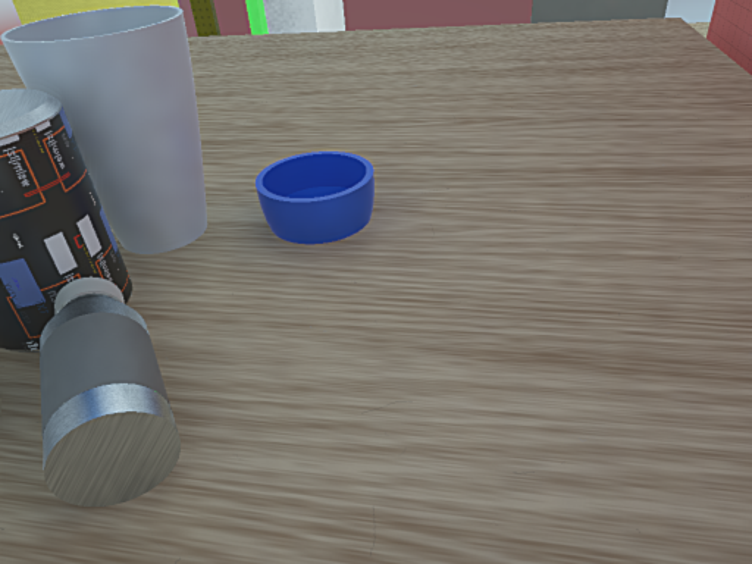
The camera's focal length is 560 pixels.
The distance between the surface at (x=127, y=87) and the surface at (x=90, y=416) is 176 millimetres.
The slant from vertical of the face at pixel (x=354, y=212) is 6°.
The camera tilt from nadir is 55°.
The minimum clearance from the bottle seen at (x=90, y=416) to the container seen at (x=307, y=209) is 100 millimetres.
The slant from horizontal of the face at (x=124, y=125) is 83°.
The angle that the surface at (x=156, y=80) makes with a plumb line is 6°.
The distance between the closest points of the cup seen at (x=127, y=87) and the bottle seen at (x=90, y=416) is 69 millimetres.
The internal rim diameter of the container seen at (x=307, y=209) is 66 millimetres.
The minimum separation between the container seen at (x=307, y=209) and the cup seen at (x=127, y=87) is 33 millimetres.
